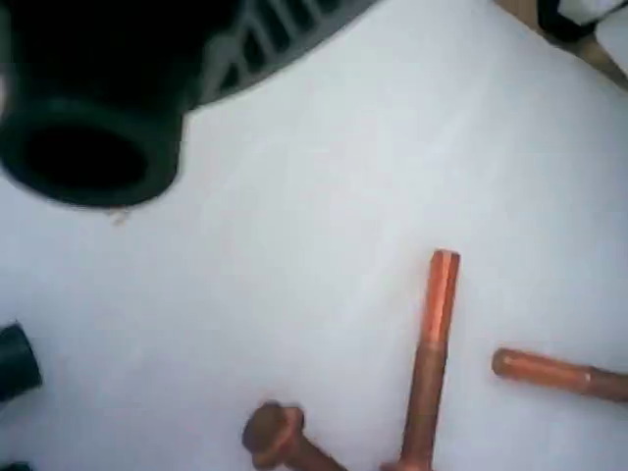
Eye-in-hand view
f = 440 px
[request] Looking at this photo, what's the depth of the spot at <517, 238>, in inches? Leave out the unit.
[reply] 10.8
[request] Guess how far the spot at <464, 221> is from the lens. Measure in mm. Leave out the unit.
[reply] 278
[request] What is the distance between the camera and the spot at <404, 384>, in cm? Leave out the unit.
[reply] 27.5
